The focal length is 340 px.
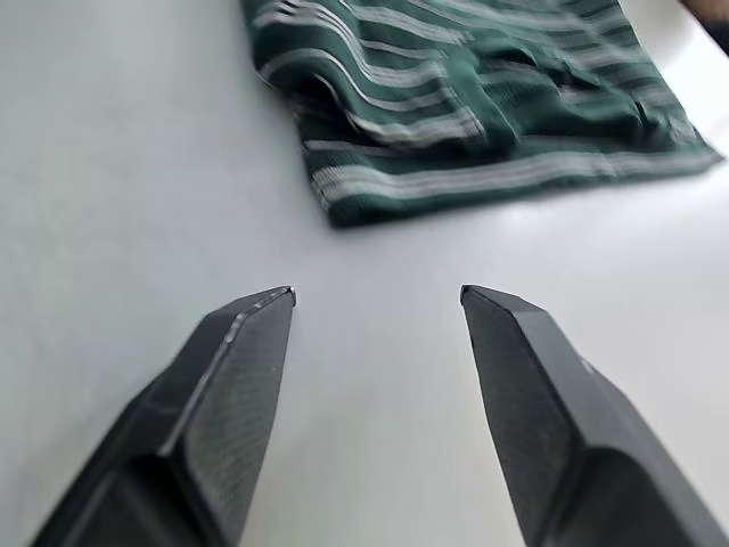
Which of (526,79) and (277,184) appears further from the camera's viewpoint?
(526,79)

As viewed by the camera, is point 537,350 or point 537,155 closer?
point 537,350

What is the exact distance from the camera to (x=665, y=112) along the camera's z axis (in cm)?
27.4

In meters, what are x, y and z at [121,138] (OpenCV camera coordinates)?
(-0.091, -0.055, 0.128)

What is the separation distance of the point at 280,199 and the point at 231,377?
0.09 m

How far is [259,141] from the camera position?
0.14m

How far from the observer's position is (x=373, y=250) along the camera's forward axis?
0.14 meters

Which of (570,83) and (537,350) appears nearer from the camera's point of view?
(537,350)

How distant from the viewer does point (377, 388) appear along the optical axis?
0.360 feet

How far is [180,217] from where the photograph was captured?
0.12m

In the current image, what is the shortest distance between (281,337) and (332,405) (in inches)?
1.13

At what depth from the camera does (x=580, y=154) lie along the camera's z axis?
0.21m

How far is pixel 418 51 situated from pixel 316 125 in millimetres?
84

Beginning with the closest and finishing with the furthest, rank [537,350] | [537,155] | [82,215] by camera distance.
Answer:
[537,350] < [82,215] < [537,155]

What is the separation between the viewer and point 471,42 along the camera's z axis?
208 mm

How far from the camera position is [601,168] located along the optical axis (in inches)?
8.32

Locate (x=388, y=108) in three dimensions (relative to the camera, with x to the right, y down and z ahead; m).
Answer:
(0.009, -0.081, 0.157)

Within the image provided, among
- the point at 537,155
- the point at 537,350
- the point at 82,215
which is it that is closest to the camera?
the point at 537,350

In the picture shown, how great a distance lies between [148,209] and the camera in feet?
0.39

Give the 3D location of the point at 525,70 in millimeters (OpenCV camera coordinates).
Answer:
(97, -134, 213)

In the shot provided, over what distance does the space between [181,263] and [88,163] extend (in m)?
0.05

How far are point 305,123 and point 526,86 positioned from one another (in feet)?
0.46

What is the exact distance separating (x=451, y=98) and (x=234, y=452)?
0.18 meters
